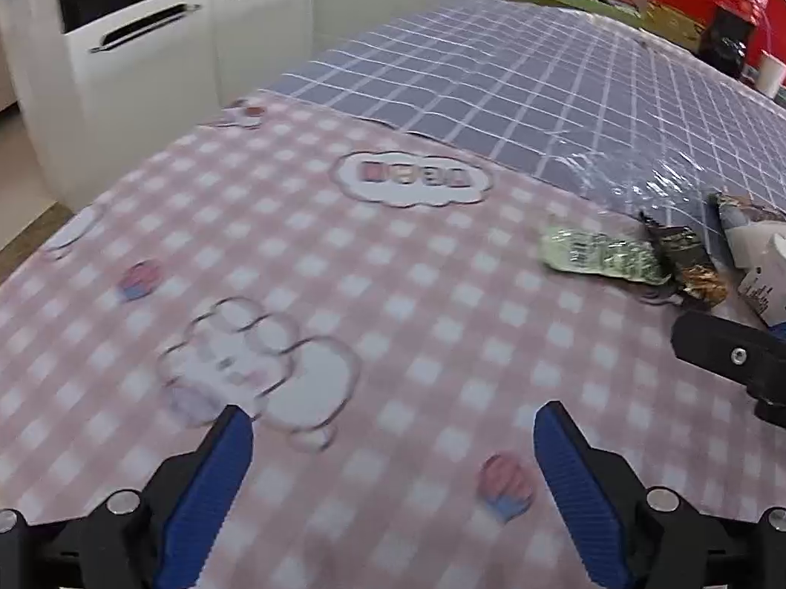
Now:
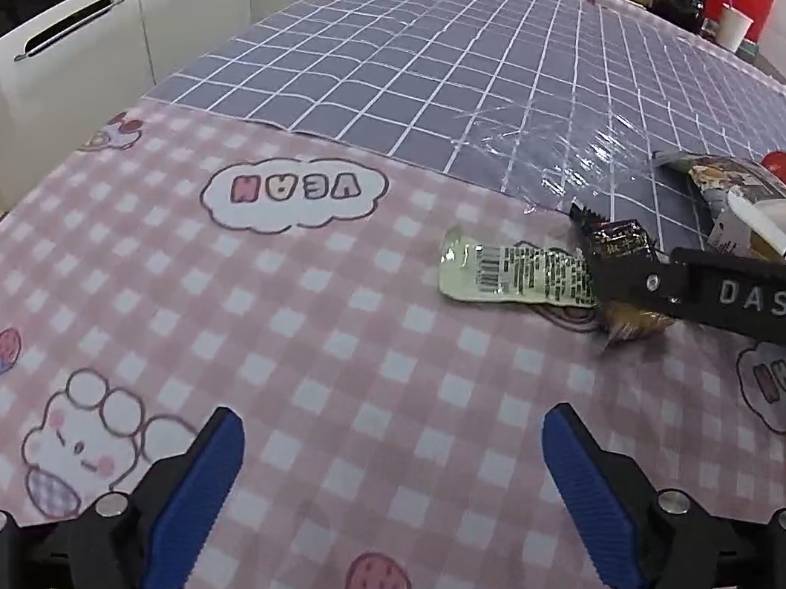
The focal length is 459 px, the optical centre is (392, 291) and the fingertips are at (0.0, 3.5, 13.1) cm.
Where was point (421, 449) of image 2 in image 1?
[536, 376]
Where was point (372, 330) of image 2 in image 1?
[493, 285]
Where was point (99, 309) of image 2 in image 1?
[246, 252]
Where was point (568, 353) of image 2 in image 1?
[641, 318]
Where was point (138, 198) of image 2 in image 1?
[272, 169]
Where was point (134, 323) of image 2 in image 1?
[281, 265]
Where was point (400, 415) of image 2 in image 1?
[519, 348]
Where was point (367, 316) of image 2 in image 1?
[488, 274]
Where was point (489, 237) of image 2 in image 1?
[576, 227]
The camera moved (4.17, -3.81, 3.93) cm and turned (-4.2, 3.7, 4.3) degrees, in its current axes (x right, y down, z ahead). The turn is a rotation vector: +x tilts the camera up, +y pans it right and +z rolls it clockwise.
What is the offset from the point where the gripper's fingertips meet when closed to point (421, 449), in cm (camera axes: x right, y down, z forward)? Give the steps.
Same point in image 1: (536, 376)
Lens distortion: small
With the camera's turn undone = (536, 376) rotated by (4.2, -3.7, -4.3) degrees = (507, 331)
Disparity in y = 331 - 449 = -118 px
Pixels from centre = 331 - 291 = 40 px
Depth = (focal length × move down - pixels from centre × move ahead) / disparity = (459 × (-3.81) - 40 × 3.93) / (-118) = (-1748.79 - 157.2) / (-118) = -1905.99 / (-118) = 16.2 cm
Right of the camera ≈ 1.0 cm
Down from the camera ≈ 5.8 cm
From the fingertips = (right, down, depth) - fingertips = (1.0, 5.8, 16.2) - (0.0, 3.5, 13.1) = (1.0, 2.3, 3.1) cm
Would closing now pinch that exact spot? no
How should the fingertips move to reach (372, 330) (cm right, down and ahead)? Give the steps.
Same point in image 1: (493, 285)
Lens distortion: small
With the camera's turn undone = (493, 285) rotated by (4.2, -3.7, -4.3) degrees = (461, 245)
Disparity in x = 461 - 372 = 89 px
Pixels from centre = 461 - 392 = 69 px
Depth = (focal length × move right - pixels from centre × move ahead) / disparity = (459 × 4.17 - 69 × 3.93) / 89 = (1914.03 - 271.17) / 89 = 1642.86 / 89 = 18.5 cm
Right of the camera = (x - centre x) × depth / focal length = (372 - 392) × 18.5 / 459 = -0.8 cm
Down from the camera = (y - centre y) × depth / focal length = (330 - 291) × 18.5 / 459 = 1.6 cm
From the fingertips = (right, down, depth) - fingertips = (-0.8, 1.6, 18.5) - (0.0, 3.5, 13.1) = (-0.8, -1.9, 5.4) cm
Would closing now pinch that exact spot? no
